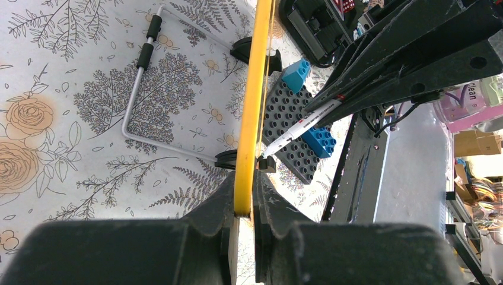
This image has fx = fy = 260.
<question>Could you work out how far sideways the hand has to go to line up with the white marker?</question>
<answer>right 5.2cm</answer>
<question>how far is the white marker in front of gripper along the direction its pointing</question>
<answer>6.7cm</answer>
